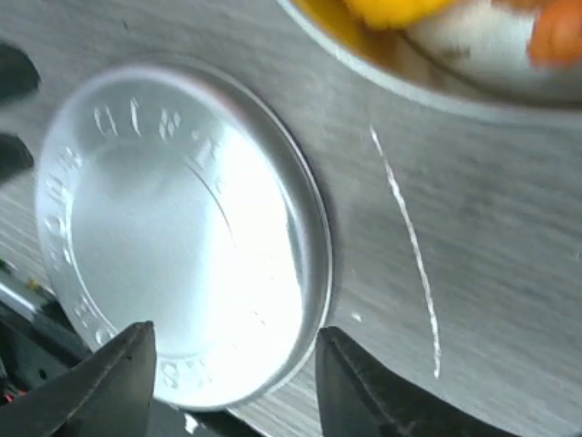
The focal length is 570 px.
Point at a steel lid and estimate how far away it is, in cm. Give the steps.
Pixel: (181, 213)
Edges: (121, 67), (245, 398)
Size in the image = sqrt((245 - 121)^2 + (398 - 67)^2) = 353 px
Real size ≈ 12.5 cm
Distance = focal length * real size / size in the image = 570 * 12.5 / 353 = 20.2 cm
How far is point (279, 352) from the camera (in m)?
0.192
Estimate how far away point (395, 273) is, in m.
0.174
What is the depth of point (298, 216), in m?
0.176
